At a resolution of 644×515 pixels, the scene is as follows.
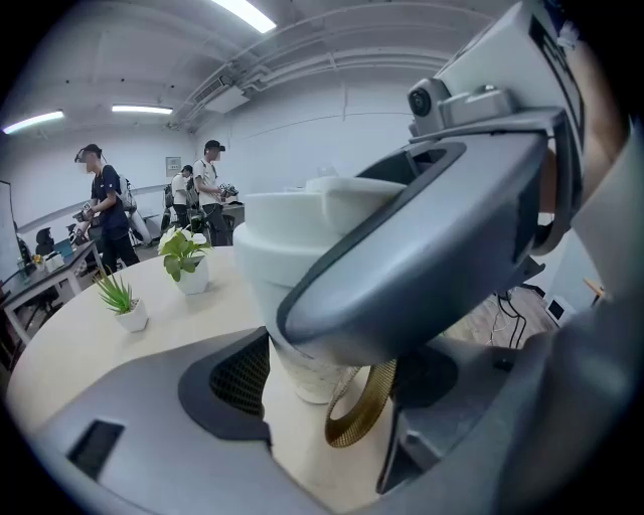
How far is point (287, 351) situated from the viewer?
0.247 ft

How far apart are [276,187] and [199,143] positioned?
3.19 metres

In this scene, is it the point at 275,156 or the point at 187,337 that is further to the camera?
the point at 275,156

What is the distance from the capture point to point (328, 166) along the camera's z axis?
208.6 cm

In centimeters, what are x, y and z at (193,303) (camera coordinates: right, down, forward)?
(-25.8, 9.9, 24.9)

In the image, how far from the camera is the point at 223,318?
0.23 meters

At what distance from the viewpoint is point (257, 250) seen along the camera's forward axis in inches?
1.67

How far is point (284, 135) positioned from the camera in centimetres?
215.3

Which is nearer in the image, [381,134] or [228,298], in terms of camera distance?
[228,298]

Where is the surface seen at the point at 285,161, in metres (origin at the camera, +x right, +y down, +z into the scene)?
(-0.596, -1.587, 2.298)

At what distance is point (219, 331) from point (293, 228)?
0.845ft

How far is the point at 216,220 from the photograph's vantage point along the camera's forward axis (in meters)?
2.16

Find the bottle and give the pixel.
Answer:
(307, 373)

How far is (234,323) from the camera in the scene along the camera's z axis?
221 millimetres

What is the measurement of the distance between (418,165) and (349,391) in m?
0.22

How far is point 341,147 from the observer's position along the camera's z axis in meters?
1.92

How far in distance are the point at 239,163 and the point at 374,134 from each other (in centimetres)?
260.6

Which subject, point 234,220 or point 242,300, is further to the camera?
point 234,220
